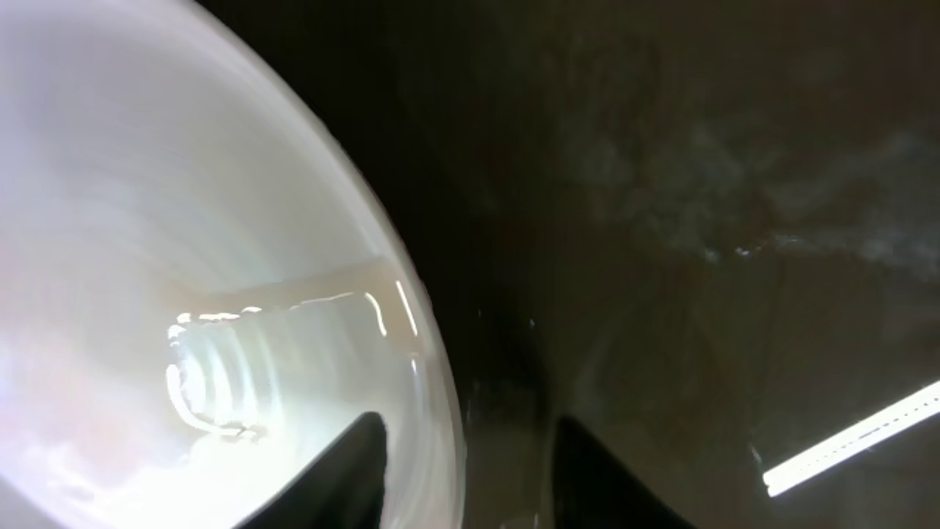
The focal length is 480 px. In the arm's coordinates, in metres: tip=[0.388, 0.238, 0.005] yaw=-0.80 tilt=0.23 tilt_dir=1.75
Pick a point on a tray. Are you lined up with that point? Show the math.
Tray: at (191, 265)
Spot straight below the gripper: (475, 402)
Offset right in the picture ≈ -0.068 m
Offset up in the picture ≈ 0.027 m
Picture right, in the arm's axes = (cos(yaw), sin(yaw)) = (cos(-0.80), sin(-0.80)) = (0.697, -0.717)
Picture up, in the arm's axes = (-sin(yaw), cos(yaw)) = (0.717, 0.697)
Move = offset right × picture right + offset up × picture up = -0.068 × (0.697, -0.717) + 0.027 × (0.717, 0.697) = (-0.028, 0.068) m
Target = tip + move = (0.388, 0.238) + (-0.028, 0.068) = (0.360, 0.306) m
Length of the move = √((-0.028)² + 0.068²) = 0.074 m
Lined up (within 0.02 m)? 0.074 ≥ 0.02, so no
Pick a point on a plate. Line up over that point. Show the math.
Plate: at (175, 221)
Spot straight below the gripper: (475, 402)
Offset right in the picture ≈ -0.071 m
Offset up in the picture ≈ 0.038 m
Picture right, in the arm's axes = (cos(yaw), sin(yaw)) = (cos(-0.80), sin(-0.80)) = (0.697, -0.717)
Picture up, in the arm's axes = (-sin(yaw), cos(yaw)) = (0.717, 0.697)
Move = offset right × picture right + offset up × picture up = -0.071 × (0.697, -0.717) + 0.038 × (0.717, 0.697) = (-0.022, 0.077) m
Target = tip + move = (0.388, 0.238) + (-0.022, 0.077) = (0.366, 0.315) m
Length of the move = √((-0.022)² + 0.077²) = 0.080 m
Already lined up (within 0.02 m)? 0.080 ≥ 0.02, so no
